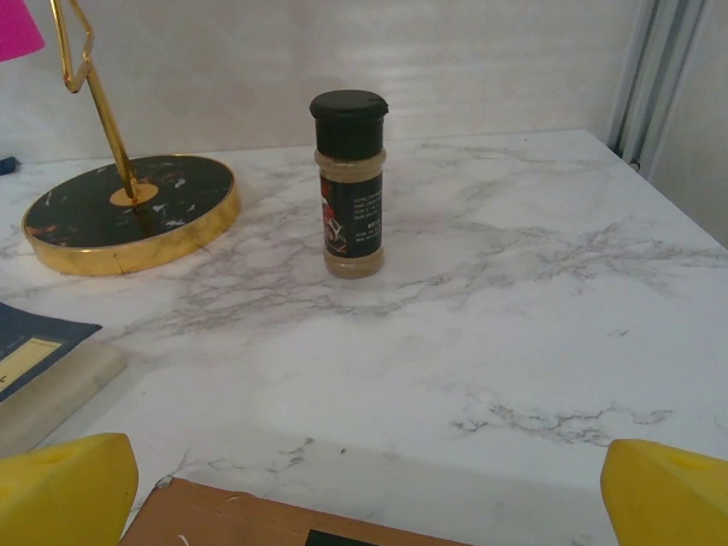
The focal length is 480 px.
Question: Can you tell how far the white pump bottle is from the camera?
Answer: This image doesn't seem to have a white pump bottle in it.

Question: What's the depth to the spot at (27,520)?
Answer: Maybe 6.6 cm.

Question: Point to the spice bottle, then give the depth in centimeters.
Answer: (350,185), 26.1 cm

